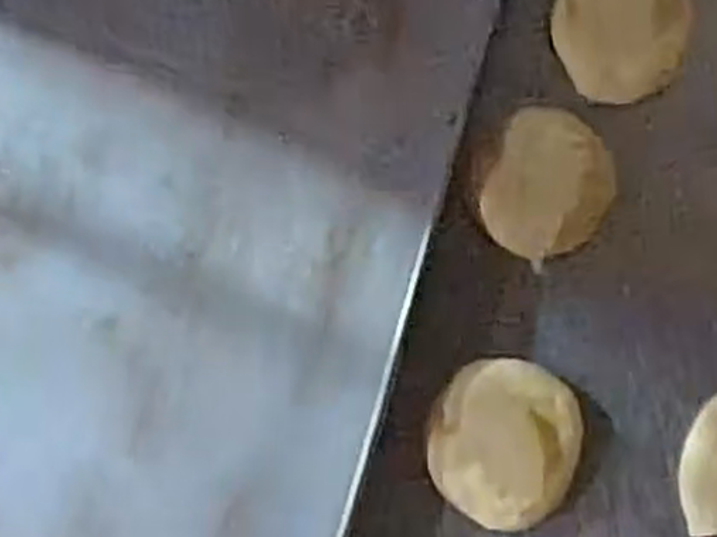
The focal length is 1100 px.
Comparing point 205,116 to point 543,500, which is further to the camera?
point 205,116

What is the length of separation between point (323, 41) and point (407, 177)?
83mm

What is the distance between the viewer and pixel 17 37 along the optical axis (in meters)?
0.585

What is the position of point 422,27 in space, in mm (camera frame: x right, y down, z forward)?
(32, -120, 544)

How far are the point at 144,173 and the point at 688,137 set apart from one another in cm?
27.2

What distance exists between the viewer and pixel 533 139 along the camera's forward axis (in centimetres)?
52.4

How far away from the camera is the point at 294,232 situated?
1.802ft

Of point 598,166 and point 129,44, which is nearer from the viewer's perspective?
point 598,166

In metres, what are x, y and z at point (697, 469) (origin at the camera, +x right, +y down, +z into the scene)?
(0.158, 0.094, 0.505)

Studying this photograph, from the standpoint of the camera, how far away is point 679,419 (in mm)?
521

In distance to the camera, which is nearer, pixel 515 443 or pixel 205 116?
pixel 515 443

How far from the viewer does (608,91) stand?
1.756 feet

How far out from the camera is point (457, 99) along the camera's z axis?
1.757 ft

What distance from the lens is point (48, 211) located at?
0.566m

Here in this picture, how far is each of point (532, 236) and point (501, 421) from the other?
0.090 m

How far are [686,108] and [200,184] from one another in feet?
0.807

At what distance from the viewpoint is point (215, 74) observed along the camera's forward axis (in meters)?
0.566

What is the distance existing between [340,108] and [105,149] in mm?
121

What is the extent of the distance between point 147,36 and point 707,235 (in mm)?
303

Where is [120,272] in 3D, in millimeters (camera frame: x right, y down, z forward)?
(-117, 2, 557)

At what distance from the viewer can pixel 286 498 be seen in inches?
21.04
